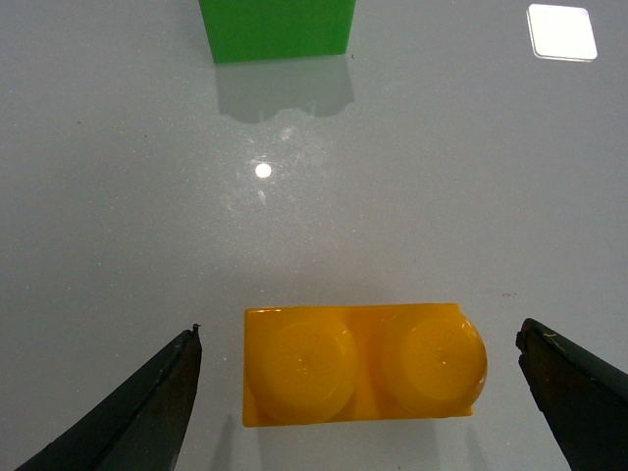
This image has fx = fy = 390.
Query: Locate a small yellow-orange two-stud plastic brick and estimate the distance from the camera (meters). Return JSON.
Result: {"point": [363, 366], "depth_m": 0.099}
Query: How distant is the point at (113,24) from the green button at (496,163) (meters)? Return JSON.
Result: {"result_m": null}
